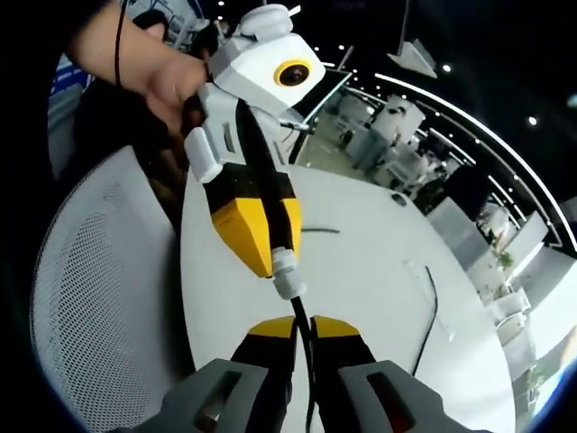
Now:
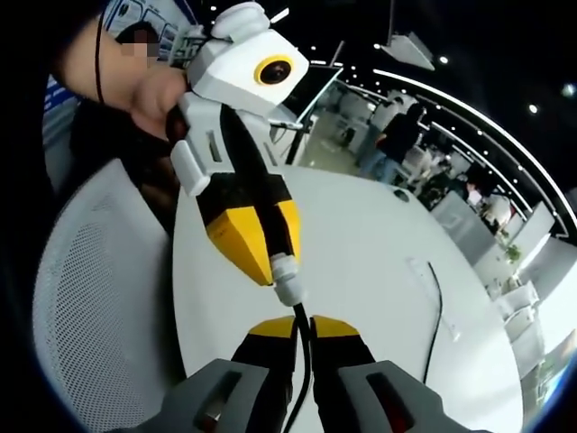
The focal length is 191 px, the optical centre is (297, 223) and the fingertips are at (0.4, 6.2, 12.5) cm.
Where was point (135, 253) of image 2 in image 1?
[142, 247]
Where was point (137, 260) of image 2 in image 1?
[144, 254]
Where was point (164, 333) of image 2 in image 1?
[170, 330]
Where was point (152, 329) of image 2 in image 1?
[159, 326]
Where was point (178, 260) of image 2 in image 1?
[186, 256]
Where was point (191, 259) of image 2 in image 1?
[199, 254]
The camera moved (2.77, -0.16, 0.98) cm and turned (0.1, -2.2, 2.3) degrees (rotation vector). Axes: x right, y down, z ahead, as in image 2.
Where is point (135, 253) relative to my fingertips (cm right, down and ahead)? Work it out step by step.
Match in image 1: (142, 247)
Lens distortion: too large to triangulate
Depth by eye ≈ 21.3 cm
Right of the camera ≈ -24.9 cm
Down from the camera ≈ 4.6 cm
From the fingertips = (right, down, depth) - fingertips = (-24.9, 4.6, 21.3) - (0.4, 6.2, 12.5) = (-25.3, -1.6, 8.8) cm
Between the fingers? no
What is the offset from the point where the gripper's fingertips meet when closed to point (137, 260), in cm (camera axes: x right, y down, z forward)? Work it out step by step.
Match in image 1: (144, 254)
Lens distortion: too large to triangulate
Depth by eye ≈ 21.4 cm
Right of the camera ≈ -24.7 cm
Down from the camera ≈ 5.6 cm
From the fingertips = (right, down, depth) - fingertips = (-24.7, 5.6, 21.4) - (0.4, 6.2, 12.5) = (-25.1, -0.6, 8.9) cm
Between the fingers? no
